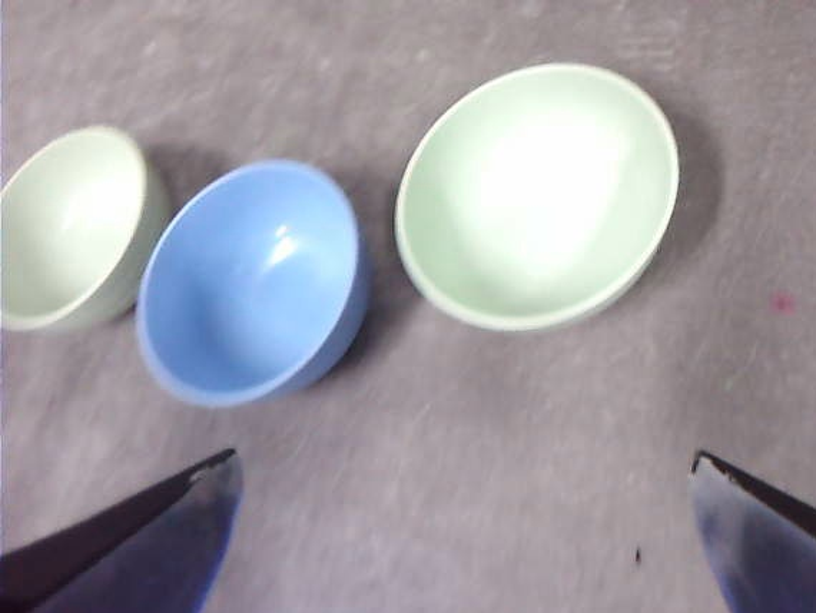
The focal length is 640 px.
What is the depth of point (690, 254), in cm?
32.8
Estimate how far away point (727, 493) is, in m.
0.09
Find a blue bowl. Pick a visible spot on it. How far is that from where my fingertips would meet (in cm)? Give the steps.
Where the fingertips would meet: at (468, 466), depth ≈ 13.4 cm
Blue bowl: at (252, 301), depth ≈ 40.4 cm
Ahead = object depth − fingertip depth = 40.4 − 13.4 = 27.0 cm
Right of the fingertips ≈ -13.5 cm
Down from the fingertips ≈ -5.1 cm
Straight-line distance = √(ahead² + right² + down²) = √(27.0² + (-13.5)² + (-5.1)²) = 30.6 cm
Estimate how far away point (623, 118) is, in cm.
31.4
